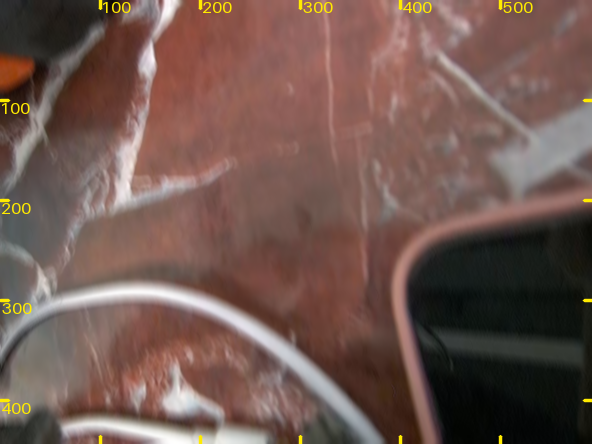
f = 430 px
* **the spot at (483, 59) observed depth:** 91mm
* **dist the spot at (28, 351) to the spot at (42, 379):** 16mm
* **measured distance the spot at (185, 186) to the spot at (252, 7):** 52mm
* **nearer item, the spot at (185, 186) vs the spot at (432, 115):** The spot at (432, 115)
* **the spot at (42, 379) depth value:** 170mm
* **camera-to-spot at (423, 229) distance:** 96mm
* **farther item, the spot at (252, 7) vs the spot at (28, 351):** The spot at (28, 351)
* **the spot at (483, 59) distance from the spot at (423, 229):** 32mm
